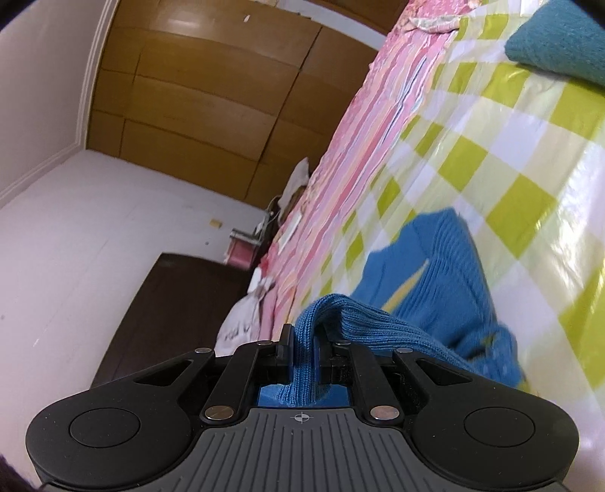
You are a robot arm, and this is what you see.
From the camera, how far is the blue sweater located at (446, 280), in cm?
20.5 centimetres

